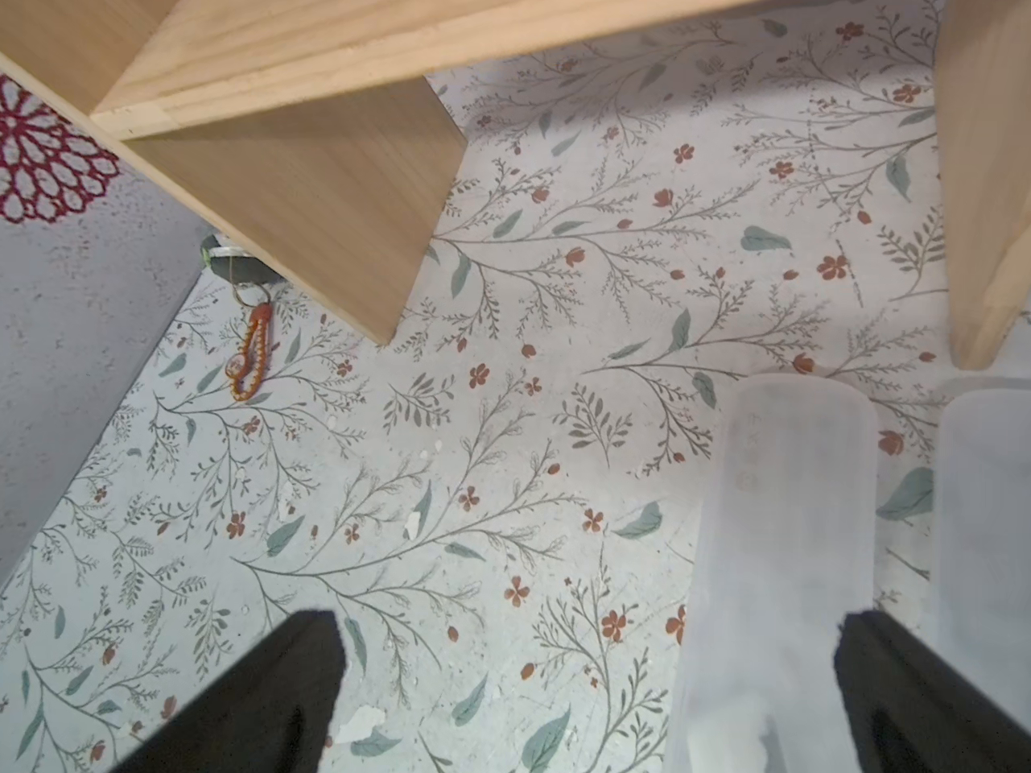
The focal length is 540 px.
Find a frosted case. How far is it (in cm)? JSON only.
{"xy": [783, 534], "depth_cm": 25.8}
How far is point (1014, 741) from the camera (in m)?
0.07
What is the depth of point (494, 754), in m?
0.26
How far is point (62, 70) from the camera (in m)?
0.24
